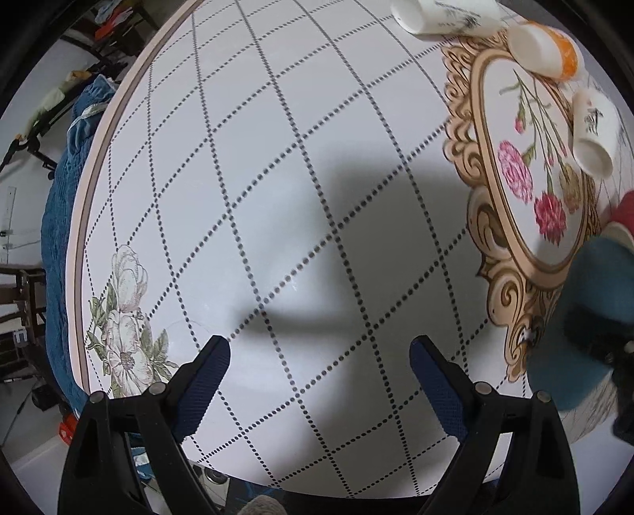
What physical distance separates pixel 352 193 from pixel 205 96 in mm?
144

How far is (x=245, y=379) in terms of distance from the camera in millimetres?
147

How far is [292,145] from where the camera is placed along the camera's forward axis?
13.9 cm

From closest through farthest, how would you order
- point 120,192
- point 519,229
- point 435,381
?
1. point 435,381
2. point 519,229
3. point 120,192

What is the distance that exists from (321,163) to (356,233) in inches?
1.91

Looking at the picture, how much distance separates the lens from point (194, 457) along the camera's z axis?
0.155 metres

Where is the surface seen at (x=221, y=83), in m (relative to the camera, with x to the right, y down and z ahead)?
(-0.078, -0.148, 0.141)

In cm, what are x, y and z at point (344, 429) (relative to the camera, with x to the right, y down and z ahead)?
(1.8, 11.3, 14.4)

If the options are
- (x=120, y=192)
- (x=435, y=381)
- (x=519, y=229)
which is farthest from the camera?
(x=120, y=192)

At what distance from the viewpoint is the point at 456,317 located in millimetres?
137

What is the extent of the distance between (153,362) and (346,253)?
0.173 meters

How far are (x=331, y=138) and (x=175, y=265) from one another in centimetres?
13.5

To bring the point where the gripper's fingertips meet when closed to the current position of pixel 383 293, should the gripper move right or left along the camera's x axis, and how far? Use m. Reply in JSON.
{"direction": "right", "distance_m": 0.038}

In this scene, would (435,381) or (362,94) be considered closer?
(435,381)

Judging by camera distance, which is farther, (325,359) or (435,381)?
(325,359)

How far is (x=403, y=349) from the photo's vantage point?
0.140m

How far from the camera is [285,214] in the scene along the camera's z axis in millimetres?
141

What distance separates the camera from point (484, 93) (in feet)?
0.414

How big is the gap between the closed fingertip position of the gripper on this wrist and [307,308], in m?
0.018

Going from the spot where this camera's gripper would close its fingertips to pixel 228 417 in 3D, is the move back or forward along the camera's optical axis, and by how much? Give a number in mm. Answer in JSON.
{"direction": "forward", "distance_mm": 19}

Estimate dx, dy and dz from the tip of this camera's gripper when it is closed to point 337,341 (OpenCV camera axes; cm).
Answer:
(1.2, 0.9, 1.2)

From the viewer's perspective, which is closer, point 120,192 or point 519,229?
point 519,229

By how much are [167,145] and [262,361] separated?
0.584 feet

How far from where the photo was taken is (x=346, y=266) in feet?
0.460

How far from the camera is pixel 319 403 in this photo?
0.144 m

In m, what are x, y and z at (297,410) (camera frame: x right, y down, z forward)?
(-0.015, 0.097, 0.145)

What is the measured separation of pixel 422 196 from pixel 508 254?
7.7 cm
